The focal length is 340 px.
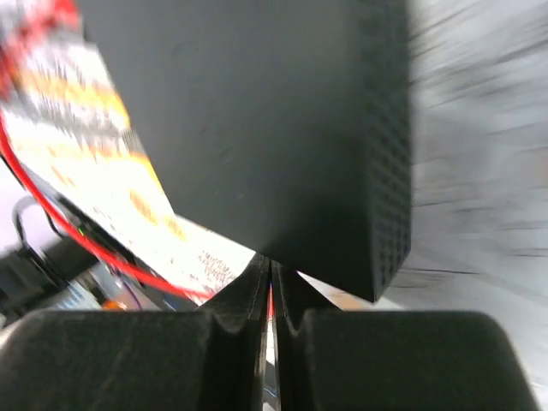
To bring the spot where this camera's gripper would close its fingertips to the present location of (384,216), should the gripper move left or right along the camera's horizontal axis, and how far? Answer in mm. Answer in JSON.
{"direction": "right", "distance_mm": 29}

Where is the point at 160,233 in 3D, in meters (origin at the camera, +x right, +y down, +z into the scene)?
(-0.094, 0.020, 0.276)

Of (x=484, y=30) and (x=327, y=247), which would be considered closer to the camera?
(x=484, y=30)

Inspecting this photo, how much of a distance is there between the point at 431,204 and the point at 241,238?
0.066 m

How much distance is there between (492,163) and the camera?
76 millimetres

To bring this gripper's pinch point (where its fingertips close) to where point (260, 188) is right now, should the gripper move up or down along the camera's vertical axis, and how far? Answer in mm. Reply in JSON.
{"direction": "up", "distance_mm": 25}

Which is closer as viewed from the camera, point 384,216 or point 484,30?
point 484,30

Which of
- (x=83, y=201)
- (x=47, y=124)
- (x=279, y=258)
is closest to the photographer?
(x=279, y=258)

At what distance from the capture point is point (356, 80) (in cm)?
6.6

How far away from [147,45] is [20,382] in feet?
0.324

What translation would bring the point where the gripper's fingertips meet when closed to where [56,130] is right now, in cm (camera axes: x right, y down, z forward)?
(-19.2, -8.9, 14.7)

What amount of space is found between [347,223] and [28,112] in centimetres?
36.9

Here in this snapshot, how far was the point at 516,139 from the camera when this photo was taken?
7.0 cm

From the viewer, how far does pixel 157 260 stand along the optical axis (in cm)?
33.9

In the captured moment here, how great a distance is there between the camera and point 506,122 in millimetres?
70

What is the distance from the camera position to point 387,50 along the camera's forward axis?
0.068 metres

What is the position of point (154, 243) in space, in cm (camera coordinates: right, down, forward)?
(-10.9, 3.1, 30.6)

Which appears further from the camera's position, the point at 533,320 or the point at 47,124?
the point at 47,124

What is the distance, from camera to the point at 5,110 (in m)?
0.390

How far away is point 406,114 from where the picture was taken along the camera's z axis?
7.9cm

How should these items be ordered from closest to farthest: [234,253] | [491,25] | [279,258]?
[491,25], [279,258], [234,253]

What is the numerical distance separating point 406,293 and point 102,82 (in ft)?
0.600

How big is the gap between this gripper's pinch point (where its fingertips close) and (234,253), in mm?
57

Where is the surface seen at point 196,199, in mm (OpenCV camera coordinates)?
(-31, -4, 132)

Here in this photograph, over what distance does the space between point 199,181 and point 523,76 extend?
9.7 cm

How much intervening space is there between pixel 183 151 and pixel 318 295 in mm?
69

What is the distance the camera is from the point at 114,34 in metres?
0.109
